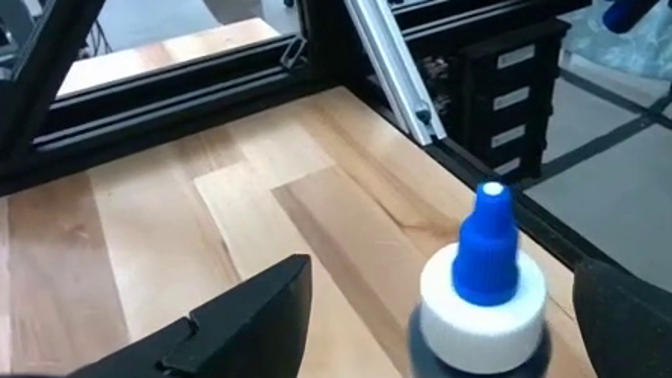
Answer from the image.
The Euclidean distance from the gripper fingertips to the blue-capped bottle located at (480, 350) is 1.6 cm.
